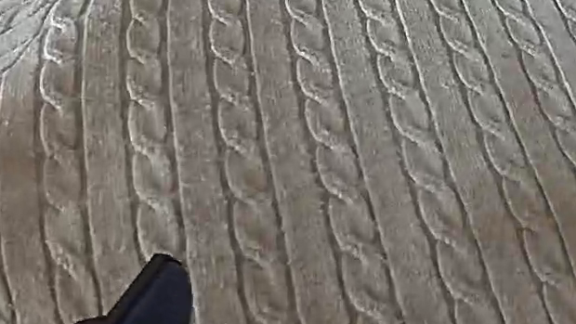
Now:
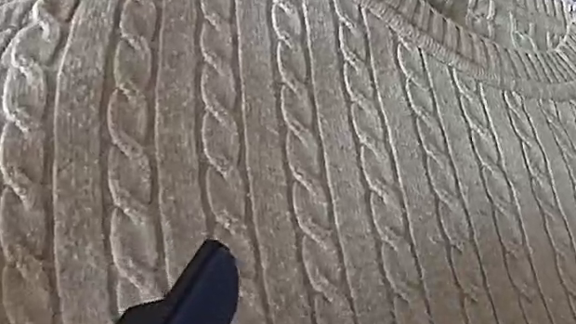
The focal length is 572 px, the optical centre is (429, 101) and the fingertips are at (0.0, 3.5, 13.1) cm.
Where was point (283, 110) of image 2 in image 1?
[287, 4]
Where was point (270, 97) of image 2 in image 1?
out of view
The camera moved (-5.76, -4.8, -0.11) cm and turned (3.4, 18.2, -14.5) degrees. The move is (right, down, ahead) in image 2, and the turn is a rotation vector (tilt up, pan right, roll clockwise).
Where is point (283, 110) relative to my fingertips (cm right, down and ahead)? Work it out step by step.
In image 1: (287, 4)
Lens distortion: small
With the camera's turn undone = (287, 4) rotated by (-3.4, -18.2, 14.5) degrees = (105, -33)
Disparity in x = 105 − 283 = -178 px
Pixels from centre = 105 − 429 = -324 px
Depth = (focal length × move right − pixels from centre × move ahead) ÷ disparity = (572 × (-5.76) − (-324) × (-0.11)) ÷ (-178) = (-3294.72 − 35.64) ÷ (-178) = -3330.36 ÷ (-178) = 18.7 cm
Right of the camera = (x − centre x) × depth ÷ focal length = (283 − 429) × 18.7 ÷ 572 = -4.8 cm
Down from the camera = (y − centre y) × depth ÷ focal length = (110 − 101) × 18.7 ÷ 572 = 0.3 cm
From the fingertips = (right, down, depth) − fingertips = (-4.8, 0.3, 18.7) − (0.0, 3.5, 13.1) = (-4.8, -3.2, 5.6) cm
Between the fingers? no
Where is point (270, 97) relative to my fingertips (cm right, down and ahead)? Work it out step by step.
In image 1: out of view, so can't triangulate
Estimated depth ≈ 18.4 cm
Right of the camera = (x − centre x) × depth ÷ focal length = (270 − 429) × 18.4 ÷ 572 = -5.1 cm
Down from the camera = (y − centre y) × depth ÷ focal length = (97 − 101) × 18.4 ÷ 572 = -0.1 cm
From the fingertips = (right, down, depth) − fingertips = (-5.1, -0.1, 18.4) − (0.0, 3.5, 13.1) = (-5.1, -3.6, 5.3) cm
Between the fingers? no
